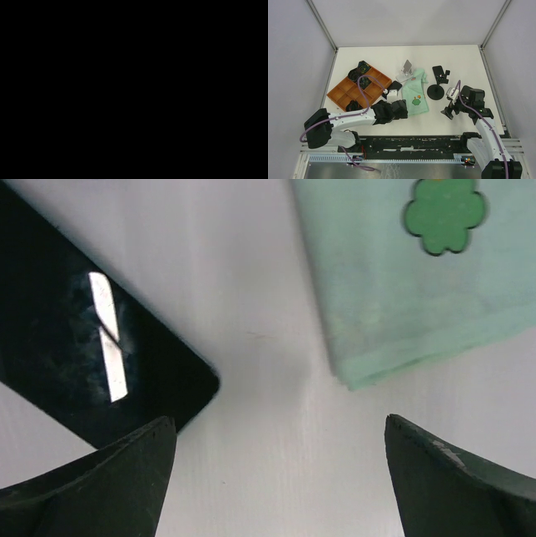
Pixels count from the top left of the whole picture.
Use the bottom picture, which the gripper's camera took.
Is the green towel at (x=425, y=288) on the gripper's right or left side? right
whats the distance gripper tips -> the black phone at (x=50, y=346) around 11.3 cm
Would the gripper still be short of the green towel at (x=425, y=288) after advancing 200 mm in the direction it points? no
